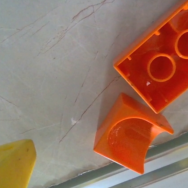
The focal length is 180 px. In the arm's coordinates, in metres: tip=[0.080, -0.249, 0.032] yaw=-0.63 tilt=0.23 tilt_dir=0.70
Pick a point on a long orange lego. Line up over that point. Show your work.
Long orange lego: at (186, 41)
Going straight down, the gripper lands at: (113, 142)
Error right in the image: about 0.037 m
Error up in the image: about 0.055 m
Image right, in the arm's axes = (cos(yaw), sin(yaw)) = (cos(-0.63), sin(-0.63)) = (0.808, -0.589)
Image up, in the arm's axes = (-sin(yaw), cos(yaw)) = (0.589, 0.808)
Move = error right * image right + error up * image up = 0.037 * (0.808, -0.589) + 0.055 * (0.589, 0.808) = (0.062, 0.023) m
Goal = tip + move = (0.080, -0.249) + (0.062, 0.023) = (0.142, -0.226) m
Length of the move = sqrt(0.062^2 + 0.023^2) = 0.066 m
Lined up before moving (within 0.02 m)? 0.066 >= 0.02, so no
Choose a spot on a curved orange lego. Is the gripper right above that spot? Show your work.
Curved orange lego: at (128, 137)
Going straight down, the gripper lands at: (113, 142)
Error right in the image: about 0.010 m
Error up in the image: about 0.000 m
Image right, in the arm's axes = (cos(yaw), sin(yaw)) = (cos(-0.63), sin(-0.63)) = (0.808, -0.589)
Image up, in the arm's axes = (-sin(yaw), cos(yaw)) = (0.589, 0.808)
Move = error right * image right + error up * image up = 0.010 * (0.808, -0.589) + 0.000 * (0.589, 0.808) = (0.008, -0.006) m
Goal = tip + move = (0.080, -0.249) + (0.008, -0.006) = (0.088, -0.255) m
Length of the move = sqrt(0.008^2 + (-0.006)^2) = 0.010 m
Lined up (within 0.02 m)? 0.010 < 0.02, so yes
